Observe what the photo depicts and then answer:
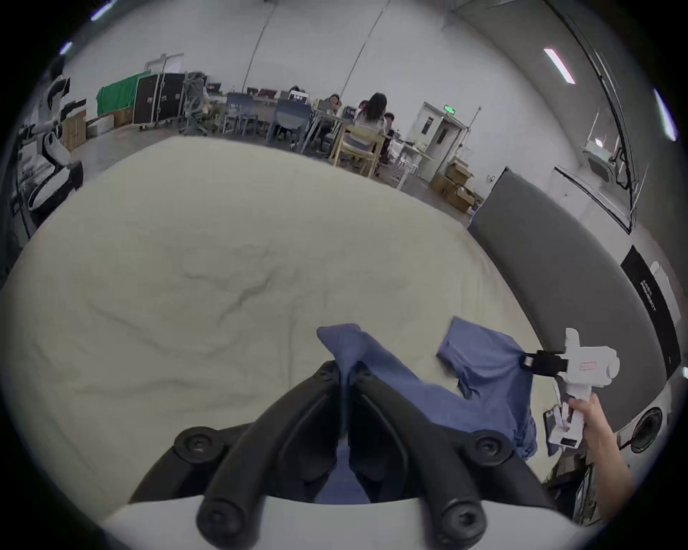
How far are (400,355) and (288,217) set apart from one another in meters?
0.42

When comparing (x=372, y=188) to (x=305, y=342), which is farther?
(x=372, y=188)

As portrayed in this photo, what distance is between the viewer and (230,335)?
0.26m

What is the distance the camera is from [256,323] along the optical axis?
28.9 cm

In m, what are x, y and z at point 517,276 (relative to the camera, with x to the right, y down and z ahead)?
(0.871, 0.004, 0.785)

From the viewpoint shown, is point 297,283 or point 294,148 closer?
point 297,283

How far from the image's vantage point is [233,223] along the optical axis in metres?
0.42

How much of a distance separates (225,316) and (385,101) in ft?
8.84

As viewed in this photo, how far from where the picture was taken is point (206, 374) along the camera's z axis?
0.680 feet

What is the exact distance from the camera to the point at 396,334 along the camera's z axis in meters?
0.37

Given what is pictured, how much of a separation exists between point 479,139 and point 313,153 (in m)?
5.22

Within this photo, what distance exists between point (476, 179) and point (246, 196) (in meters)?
7.35

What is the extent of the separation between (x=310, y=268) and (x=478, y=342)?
1.437 feet

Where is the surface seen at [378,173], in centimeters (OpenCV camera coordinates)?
(67.9, -203.4, 365.9)

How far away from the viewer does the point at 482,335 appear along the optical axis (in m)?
0.44

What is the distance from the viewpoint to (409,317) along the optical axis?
416 millimetres

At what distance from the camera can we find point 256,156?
785 millimetres

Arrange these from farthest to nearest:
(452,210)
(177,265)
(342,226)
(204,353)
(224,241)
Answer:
1. (452,210)
2. (342,226)
3. (224,241)
4. (177,265)
5. (204,353)

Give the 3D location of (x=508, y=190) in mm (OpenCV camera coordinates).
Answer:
(977, -512, 884)

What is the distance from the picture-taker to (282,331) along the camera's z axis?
11.66 inches

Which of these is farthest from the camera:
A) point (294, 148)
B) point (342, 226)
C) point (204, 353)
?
point (294, 148)

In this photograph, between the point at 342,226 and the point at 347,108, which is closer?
the point at 342,226

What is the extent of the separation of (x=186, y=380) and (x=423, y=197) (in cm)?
455.7
